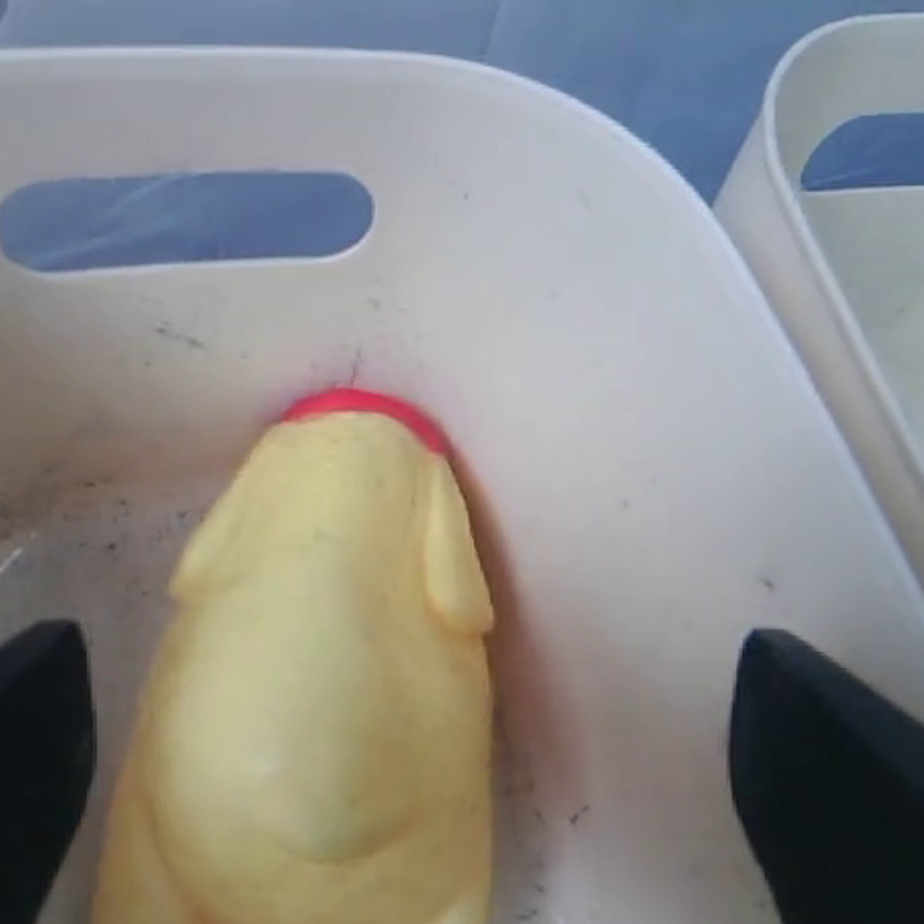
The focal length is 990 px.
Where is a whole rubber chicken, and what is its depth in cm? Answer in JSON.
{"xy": [299, 812], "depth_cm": 17.9}
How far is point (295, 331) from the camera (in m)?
0.242
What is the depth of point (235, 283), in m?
0.223
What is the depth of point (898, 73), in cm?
24.4
